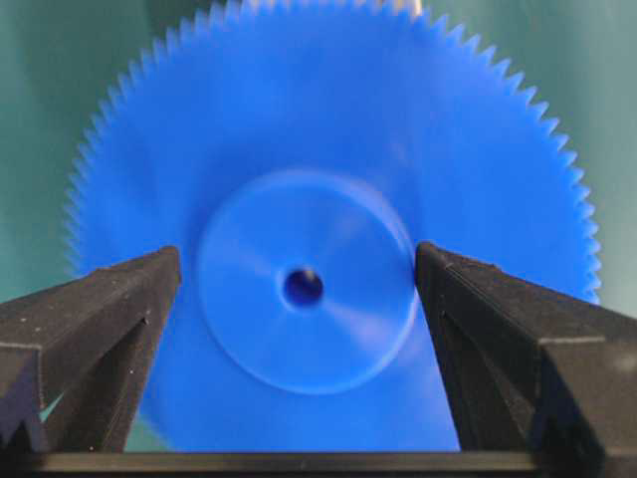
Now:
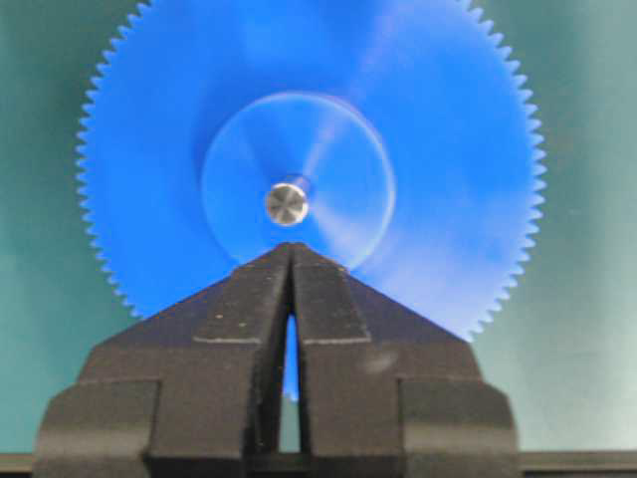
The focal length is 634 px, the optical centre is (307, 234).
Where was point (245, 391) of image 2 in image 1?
on the gripper
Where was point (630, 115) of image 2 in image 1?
out of view
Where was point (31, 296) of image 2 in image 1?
hidden
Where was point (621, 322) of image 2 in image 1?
out of view
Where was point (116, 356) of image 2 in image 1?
on the gripper
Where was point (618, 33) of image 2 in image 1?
out of view
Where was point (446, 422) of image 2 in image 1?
on the gripper
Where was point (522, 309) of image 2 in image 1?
hidden
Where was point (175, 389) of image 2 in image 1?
on the gripper
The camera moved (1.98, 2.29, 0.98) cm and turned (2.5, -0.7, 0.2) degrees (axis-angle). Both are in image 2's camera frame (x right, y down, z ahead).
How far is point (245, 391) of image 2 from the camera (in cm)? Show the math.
Same point in image 1: it moves with the camera, so can't triangulate
Estimated depth ≈ 8.6 cm
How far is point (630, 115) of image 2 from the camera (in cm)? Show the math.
Same point in image 1: out of view, so can't triangulate
Estimated depth ≈ 23.3 cm
